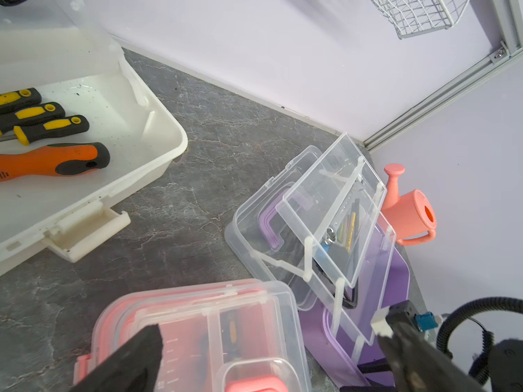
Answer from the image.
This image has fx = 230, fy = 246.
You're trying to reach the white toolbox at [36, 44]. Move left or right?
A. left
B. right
A
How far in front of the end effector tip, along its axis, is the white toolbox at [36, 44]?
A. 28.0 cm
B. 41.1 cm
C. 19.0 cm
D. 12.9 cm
C
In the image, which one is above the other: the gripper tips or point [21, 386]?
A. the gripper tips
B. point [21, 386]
A
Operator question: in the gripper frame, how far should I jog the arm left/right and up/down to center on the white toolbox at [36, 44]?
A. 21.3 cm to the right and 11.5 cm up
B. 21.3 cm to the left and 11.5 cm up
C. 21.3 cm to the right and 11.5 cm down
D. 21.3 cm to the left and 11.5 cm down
B
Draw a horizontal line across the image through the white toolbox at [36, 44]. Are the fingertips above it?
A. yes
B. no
B
